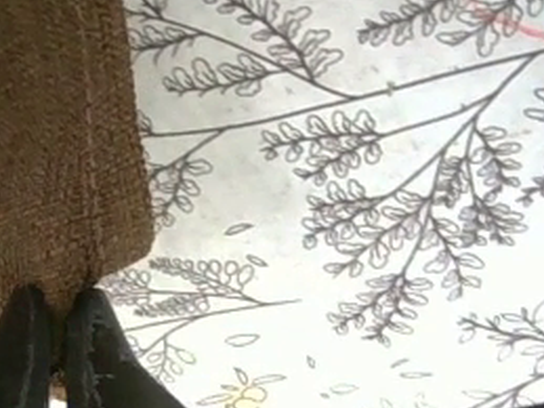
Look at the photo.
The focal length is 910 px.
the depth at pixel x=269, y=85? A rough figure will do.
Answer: 6 in
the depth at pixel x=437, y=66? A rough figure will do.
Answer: 6 in
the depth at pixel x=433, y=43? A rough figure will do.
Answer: 6 in
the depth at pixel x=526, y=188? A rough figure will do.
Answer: 6 in
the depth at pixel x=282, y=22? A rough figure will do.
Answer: 6 in
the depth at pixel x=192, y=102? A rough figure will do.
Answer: 6 in
